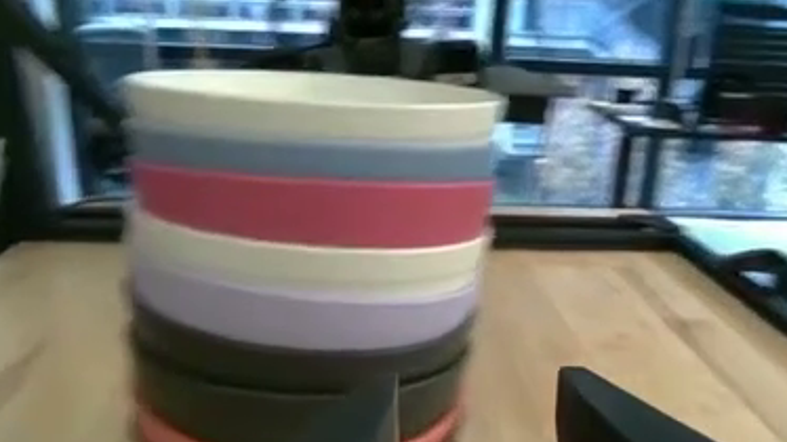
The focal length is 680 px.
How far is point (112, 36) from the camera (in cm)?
343.0
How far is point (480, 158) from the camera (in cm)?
24.5
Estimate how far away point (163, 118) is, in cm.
22.5
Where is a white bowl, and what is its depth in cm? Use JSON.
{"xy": [228, 102], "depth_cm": 21.2}
